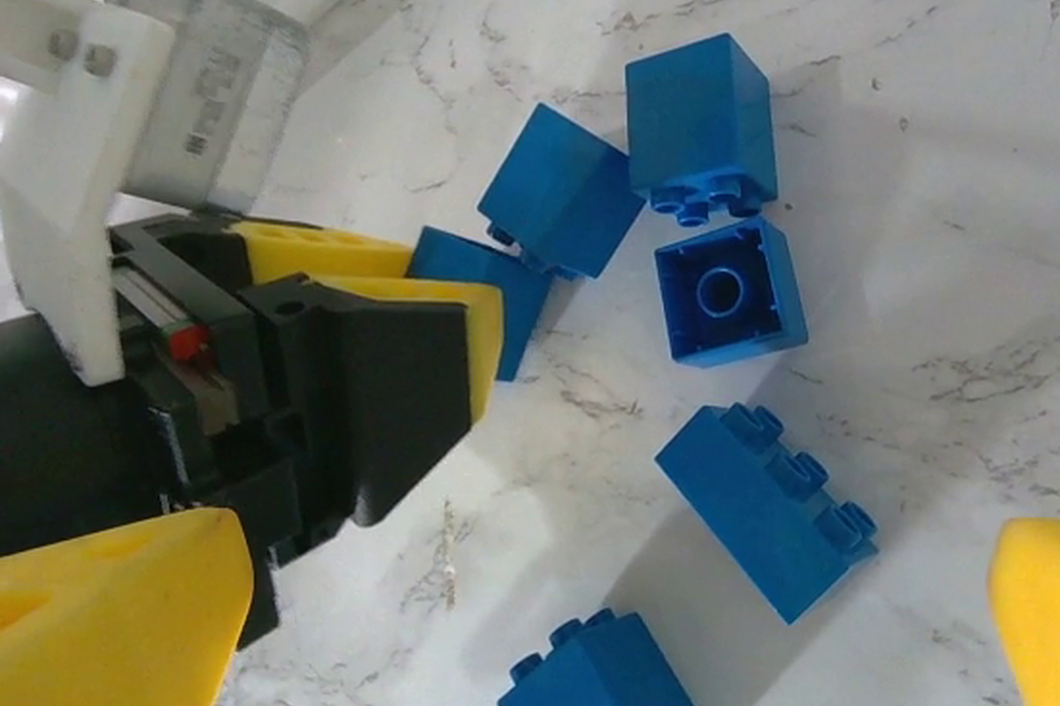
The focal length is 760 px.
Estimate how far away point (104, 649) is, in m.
0.069
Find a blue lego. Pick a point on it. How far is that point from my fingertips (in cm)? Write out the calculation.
Where the fingertips would meet: pixel (620, 554), depth ≈ 9.3 cm
Blue lego: pixel (699, 97), depth ≈ 20.0 cm
Ahead = object depth - fingertip depth = 20.0 - 9.3 = 10.7 cm
Right of the fingertips ≈ 2.2 cm
Down from the fingertips ≈ -8.0 cm
Straight-line distance = √(ahead² + right² + down²) = √(10.7² + 2.2² + (-8.0)²) = 13.5 cm
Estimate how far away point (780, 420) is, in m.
0.203
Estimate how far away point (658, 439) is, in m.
0.220
